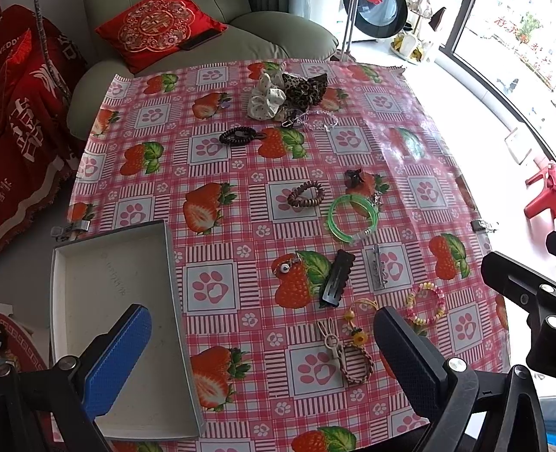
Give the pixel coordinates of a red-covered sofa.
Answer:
[7,119]

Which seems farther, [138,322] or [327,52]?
[327,52]

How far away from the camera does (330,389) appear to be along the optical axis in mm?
292

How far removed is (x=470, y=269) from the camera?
37.0cm

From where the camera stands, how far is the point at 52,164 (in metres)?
0.750

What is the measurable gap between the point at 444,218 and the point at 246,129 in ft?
1.284

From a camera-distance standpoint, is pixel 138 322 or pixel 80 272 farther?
pixel 80 272

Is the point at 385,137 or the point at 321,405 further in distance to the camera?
the point at 385,137

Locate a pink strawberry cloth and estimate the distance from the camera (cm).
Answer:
(215, 160), 43.2 cm

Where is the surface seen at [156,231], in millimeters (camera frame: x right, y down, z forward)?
(-173, 7, 354)

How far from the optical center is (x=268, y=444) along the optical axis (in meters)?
0.254

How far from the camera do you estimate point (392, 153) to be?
46.4 cm

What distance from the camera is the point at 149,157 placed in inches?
17.04

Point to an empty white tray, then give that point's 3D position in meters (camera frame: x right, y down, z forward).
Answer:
[103, 281], at (-0.258, 0.082, 0.327)

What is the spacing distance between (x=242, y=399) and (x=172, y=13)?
4.008 feet

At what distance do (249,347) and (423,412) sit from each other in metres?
0.277

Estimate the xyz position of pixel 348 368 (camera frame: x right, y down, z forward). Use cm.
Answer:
(9.4, 18.5, 30.4)

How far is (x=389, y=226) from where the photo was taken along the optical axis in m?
0.395

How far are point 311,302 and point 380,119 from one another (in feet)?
1.336

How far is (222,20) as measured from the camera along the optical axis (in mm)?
960
